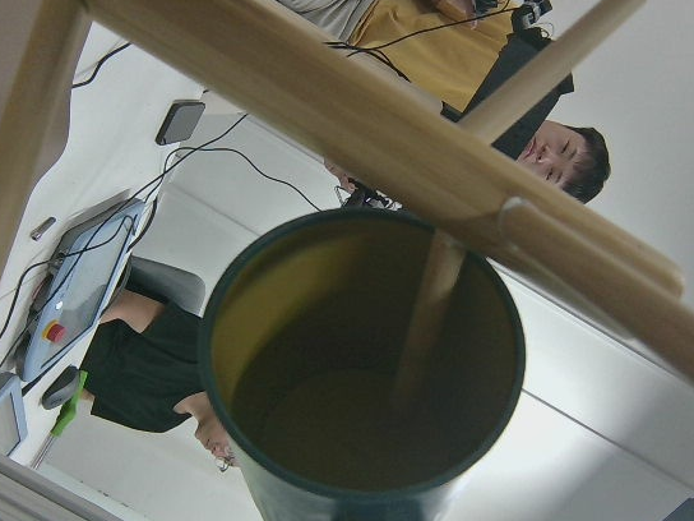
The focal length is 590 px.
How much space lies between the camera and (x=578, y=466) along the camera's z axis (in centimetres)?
286.0

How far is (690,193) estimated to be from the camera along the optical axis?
2321 millimetres

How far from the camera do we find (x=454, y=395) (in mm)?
174

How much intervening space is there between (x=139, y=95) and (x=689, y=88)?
2.085 m

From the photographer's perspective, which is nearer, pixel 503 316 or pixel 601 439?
pixel 503 316

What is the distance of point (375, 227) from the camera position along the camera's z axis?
0.159 metres

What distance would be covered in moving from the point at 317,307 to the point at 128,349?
1713mm

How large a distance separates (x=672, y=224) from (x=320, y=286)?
8.448 feet

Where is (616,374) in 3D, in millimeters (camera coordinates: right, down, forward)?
(1205, 510, 2657)

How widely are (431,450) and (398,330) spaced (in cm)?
3.7

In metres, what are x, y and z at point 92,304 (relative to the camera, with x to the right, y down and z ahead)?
(-0.461, 0.080, 1.080)

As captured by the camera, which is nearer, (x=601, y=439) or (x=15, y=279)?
(x=15, y=279)

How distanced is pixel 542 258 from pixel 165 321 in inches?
67.12

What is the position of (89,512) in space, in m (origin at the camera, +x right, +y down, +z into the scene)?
(-0.244, 0.239, 0.567)

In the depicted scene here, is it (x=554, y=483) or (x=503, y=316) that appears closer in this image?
(x=503, y=316)

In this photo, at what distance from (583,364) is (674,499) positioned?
885 mm

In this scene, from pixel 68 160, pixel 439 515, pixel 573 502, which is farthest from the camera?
pixel 573 502

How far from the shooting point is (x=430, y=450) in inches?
7.14

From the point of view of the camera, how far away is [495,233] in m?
0.143

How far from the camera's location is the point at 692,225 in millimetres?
2369

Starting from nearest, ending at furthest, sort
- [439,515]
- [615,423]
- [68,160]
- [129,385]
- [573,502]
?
[439,515], [68,160], [129,385], [615,423], [573,502]

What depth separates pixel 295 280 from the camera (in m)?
0.165

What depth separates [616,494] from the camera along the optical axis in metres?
2.892
